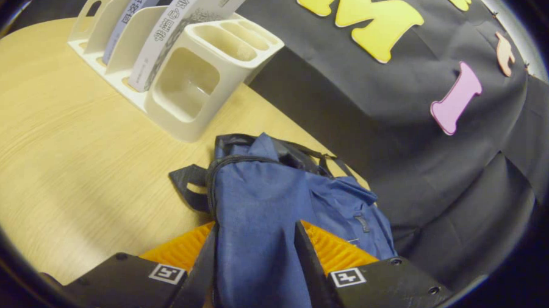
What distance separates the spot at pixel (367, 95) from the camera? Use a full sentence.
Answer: Looking through the camera, the spot at pixel (367, 95) is about 54.8 cm away.
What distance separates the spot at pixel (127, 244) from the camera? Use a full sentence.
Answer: Looking through the camera, the spot at pixel (127, 244) is about 11.8 cm away.
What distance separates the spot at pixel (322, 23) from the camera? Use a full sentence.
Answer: Looking through the camera, the spot at pixel (322, 23) is about 48.2 cm away.
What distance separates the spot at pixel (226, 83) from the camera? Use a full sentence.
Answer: Looking through the camera, the spot at pixel (226, 83) is about 21.4 cm away.
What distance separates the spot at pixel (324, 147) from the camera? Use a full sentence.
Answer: Looking through the camera, the spot at pixel (324, 147) is about 67.1 cm away.
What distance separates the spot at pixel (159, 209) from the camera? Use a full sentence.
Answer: Looking through the camera, the spot at pixel (159, 209) is about 16.4 cm away.
